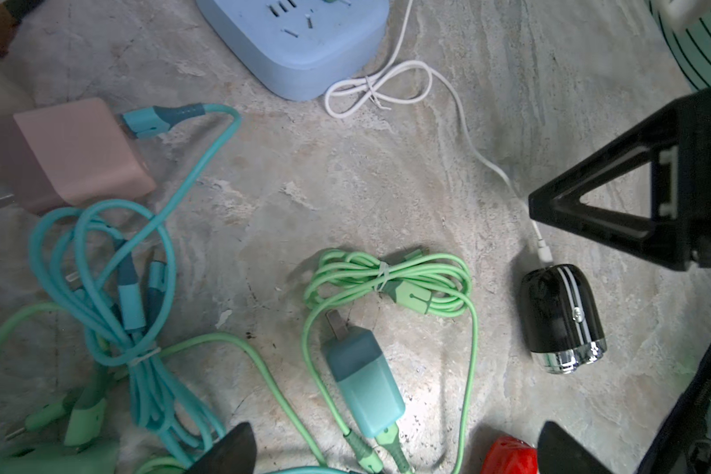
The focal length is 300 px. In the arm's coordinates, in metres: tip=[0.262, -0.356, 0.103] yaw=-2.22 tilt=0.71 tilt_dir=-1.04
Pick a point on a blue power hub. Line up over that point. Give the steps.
Blue power hub: at (359, 366)
Where the gripper would land: (362, 393)
Gap right in the image ≈ -0.002 m
Gap up in the image ≈ 0.012 m
Image right, in the arm's axes = (cos(yaw), sin(yaw)) = (cos(-2.22), sin(-2.22)) = (-0.605, -0.797)
Image up, in the arm's axes = (-sin(yaw), cos(yaw)) = (0.797, -0.605)
Move = gap right × image right + gap up × image up = -0.002 × (-0.605, -0.797) + 0.012 × (0.797, -0.605) = (0.011, -0.006) m
Target = tip + move = (0.262, -0.356) + (0.011, -0.006) = (0.273, -0.362) m
Length of the move = √(0.011² + (-0.006)²) = 0.013 m
Lined up already (within 0.02 m)? 0.013 < 0.02, so yes
